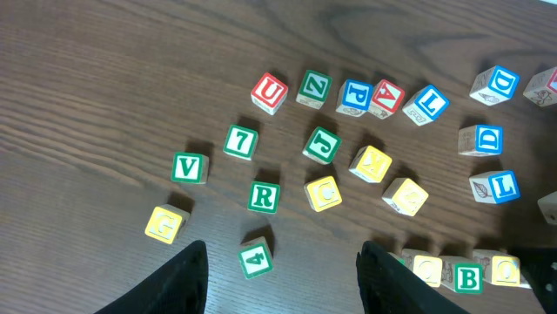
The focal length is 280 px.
- When the wrist drifts right in the image from above the blue-faced cube at (428, 103), is it going toward or away from the green picture cube at (240, 143)?
- Away from.
- If the gripper moved sideways into the blue-faced cube at (428, 103), which side of the gripper, right or left, would lead into the contact, as the camera sees it?
- Right.
